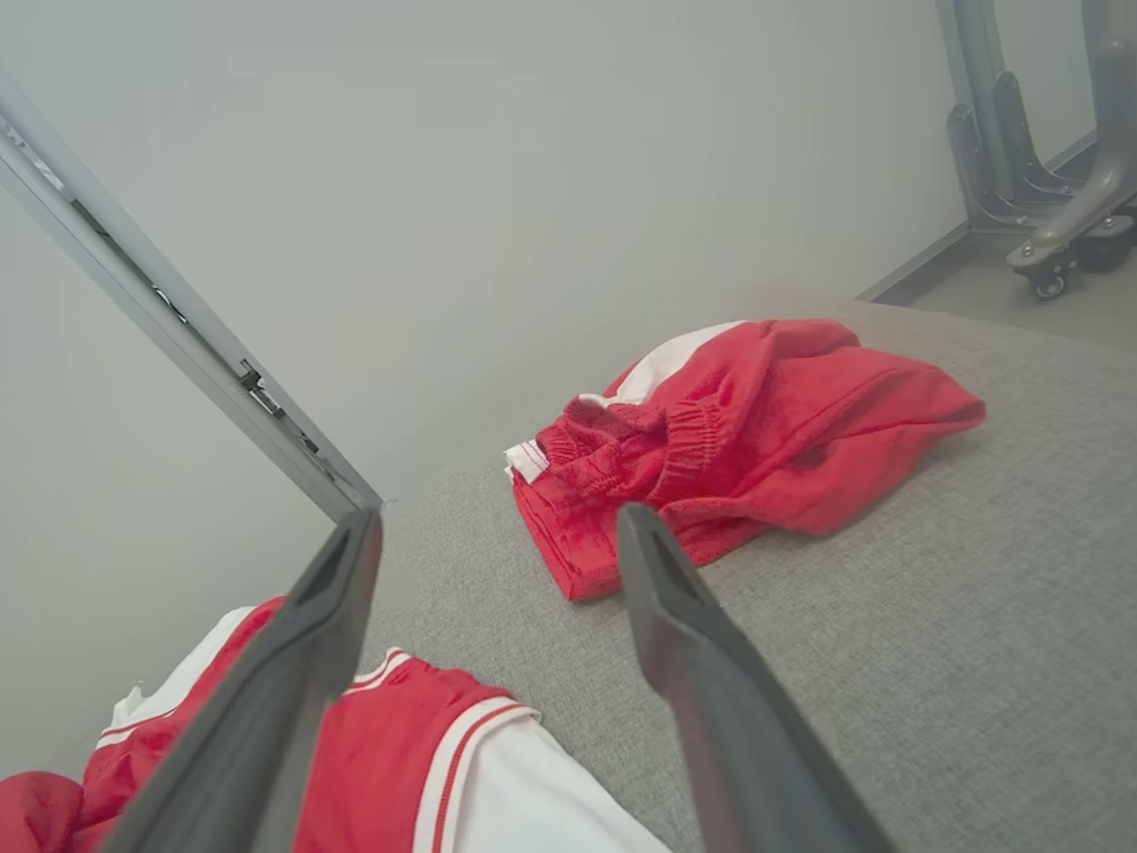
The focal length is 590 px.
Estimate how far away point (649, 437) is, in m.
0.261
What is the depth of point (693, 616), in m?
0.080
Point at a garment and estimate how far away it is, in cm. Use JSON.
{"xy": [769, 422], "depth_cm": 23.0}
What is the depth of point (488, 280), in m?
0.722
